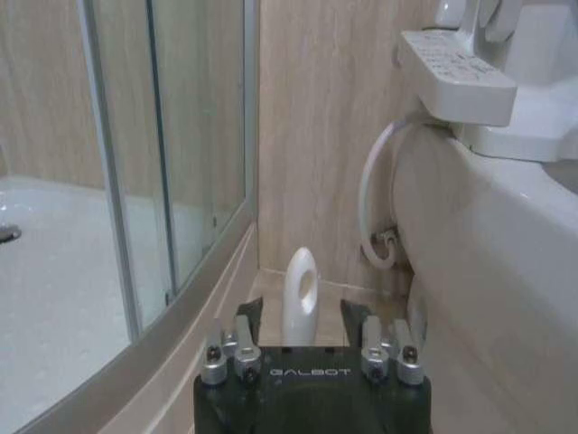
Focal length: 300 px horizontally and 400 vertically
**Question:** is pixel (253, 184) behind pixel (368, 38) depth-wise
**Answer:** Yes.

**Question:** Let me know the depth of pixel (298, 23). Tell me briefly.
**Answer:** 63.5 cm or so.

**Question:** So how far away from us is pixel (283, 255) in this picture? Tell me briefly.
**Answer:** 74.3 cm from the camera.

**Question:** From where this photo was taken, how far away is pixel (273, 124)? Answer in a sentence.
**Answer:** That's 69.0 cm.

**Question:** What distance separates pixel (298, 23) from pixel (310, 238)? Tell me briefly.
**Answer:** 37.0 cm

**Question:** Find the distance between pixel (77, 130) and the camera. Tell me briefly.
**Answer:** Roughly 77.5 cm.

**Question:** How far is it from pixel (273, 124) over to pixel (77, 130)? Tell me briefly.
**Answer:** roughly 52.6 cm

